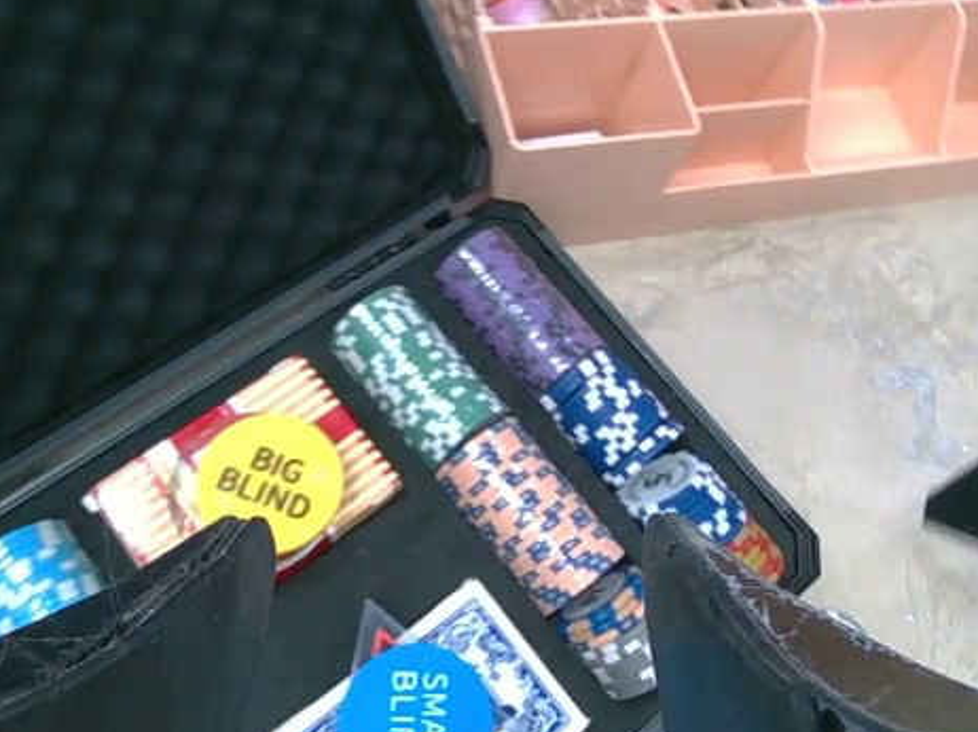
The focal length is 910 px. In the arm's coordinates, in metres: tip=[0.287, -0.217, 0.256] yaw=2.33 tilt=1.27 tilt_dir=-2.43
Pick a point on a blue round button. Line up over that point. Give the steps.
Blue round button: pixel (418, 711)
Going straight down, the gripper lands at: (393, 671)
Error right in the image ≈ 0.009 m
Error up in the image ≈ -0.013 m
Image right, in the arm's axes = (cos(yaw), sin(yaw)) = (cos(2.33), sin(2.33)) = (-0.688, 0.725)
Image up, in the arm's axes = (-sin(yaw), cos(yaw)) = (-0.725, -0.688)
Move = error right · image right + error up · image up = 0.009 · (-0.688, 0.725) + (-0.013) · (-0.725, -0.688) = (0.003, 0.015) m
New position = tip + move = (0.287, -0.217) + (0.003, 0.015) = (0.290, -0.202) m
Distance to move = √(0.003² + 0.015²) = 0.015 m
Already lined up (within 0.02 m)? 0.015 < 0.02, so yes
